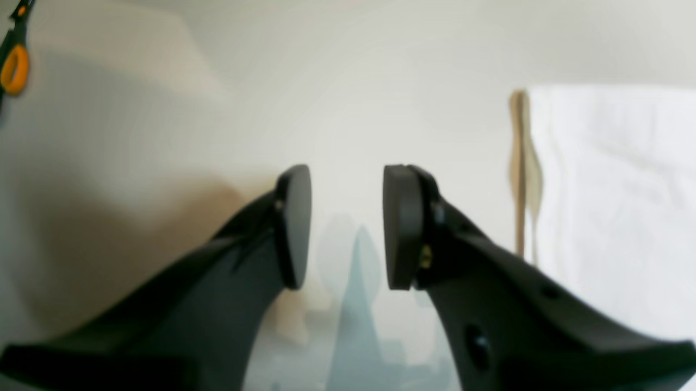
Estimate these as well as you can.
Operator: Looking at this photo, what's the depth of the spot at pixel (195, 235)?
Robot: ~7.8 in
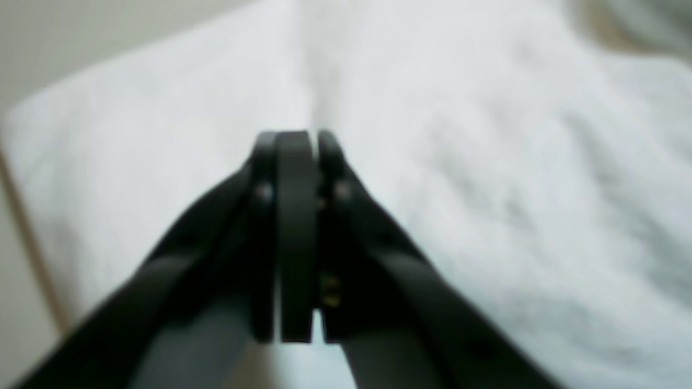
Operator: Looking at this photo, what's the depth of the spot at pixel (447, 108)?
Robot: ~6.5 in
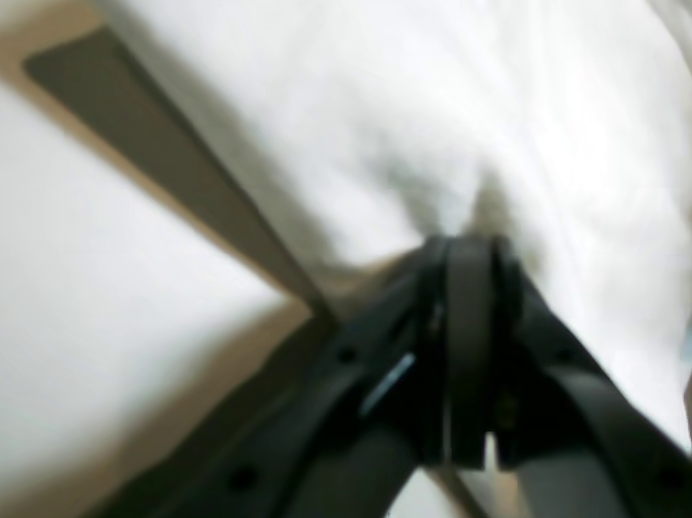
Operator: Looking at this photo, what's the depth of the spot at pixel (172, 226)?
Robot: ~4.1 in
